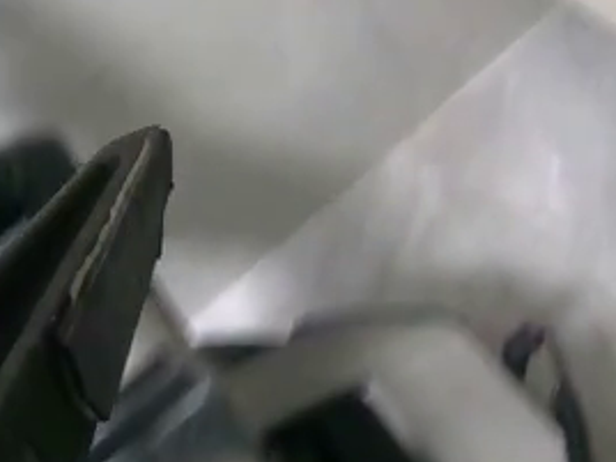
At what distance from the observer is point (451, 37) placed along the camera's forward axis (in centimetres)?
92.1

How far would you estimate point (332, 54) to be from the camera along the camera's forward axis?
0.852 meters

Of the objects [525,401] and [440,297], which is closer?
[525,401]

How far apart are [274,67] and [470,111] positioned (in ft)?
1.093

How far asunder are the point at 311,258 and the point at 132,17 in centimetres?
47.4

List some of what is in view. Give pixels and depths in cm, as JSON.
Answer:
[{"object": "floor", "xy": [456, 185], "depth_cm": 101.0}]

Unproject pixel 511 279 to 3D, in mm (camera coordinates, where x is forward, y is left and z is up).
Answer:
(925, -255, -60)

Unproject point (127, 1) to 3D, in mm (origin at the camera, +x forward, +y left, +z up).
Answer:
(701, 163, 211)

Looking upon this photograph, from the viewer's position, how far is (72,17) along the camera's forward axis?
0.692 meters

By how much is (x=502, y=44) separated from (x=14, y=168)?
0.657 meters

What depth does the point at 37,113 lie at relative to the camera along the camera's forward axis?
74.8 cm

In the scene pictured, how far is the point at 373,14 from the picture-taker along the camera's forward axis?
0.838 m

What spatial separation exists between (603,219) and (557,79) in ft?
0.712

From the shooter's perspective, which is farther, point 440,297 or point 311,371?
point 440,297

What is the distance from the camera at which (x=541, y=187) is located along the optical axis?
949 millimetres

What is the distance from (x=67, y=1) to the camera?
2.228ft

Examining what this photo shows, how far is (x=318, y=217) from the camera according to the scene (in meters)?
1.103
